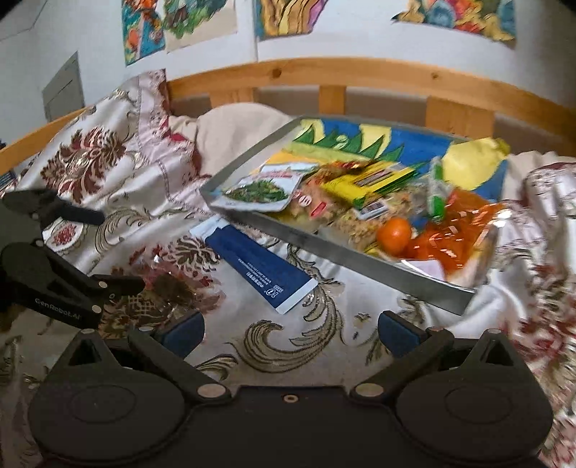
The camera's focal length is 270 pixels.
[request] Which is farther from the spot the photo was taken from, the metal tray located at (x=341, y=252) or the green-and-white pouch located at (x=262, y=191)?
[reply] The green-and-white pouch
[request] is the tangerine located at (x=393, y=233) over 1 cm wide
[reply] Yes
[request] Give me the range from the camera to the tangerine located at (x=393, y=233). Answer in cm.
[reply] About 21.3 cm
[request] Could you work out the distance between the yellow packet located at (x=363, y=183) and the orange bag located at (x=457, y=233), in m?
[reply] About 0.102 m
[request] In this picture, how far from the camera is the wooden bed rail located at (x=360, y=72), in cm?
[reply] About 35.4 cm
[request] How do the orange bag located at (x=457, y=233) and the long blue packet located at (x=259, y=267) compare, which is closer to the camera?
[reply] The orange bag
